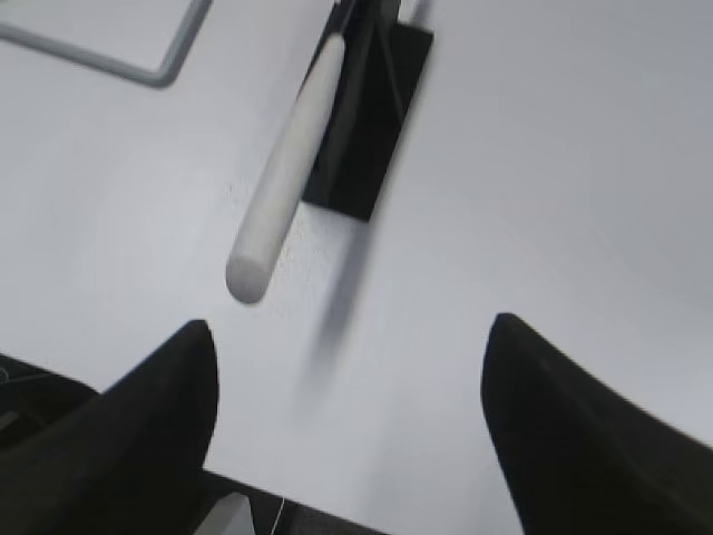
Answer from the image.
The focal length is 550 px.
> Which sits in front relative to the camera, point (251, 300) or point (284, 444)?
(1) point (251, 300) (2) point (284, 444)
1
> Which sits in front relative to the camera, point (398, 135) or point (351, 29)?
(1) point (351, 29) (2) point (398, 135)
1
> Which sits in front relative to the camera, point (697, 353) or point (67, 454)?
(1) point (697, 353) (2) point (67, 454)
2
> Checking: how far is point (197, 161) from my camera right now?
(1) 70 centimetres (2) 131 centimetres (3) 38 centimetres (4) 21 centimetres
3
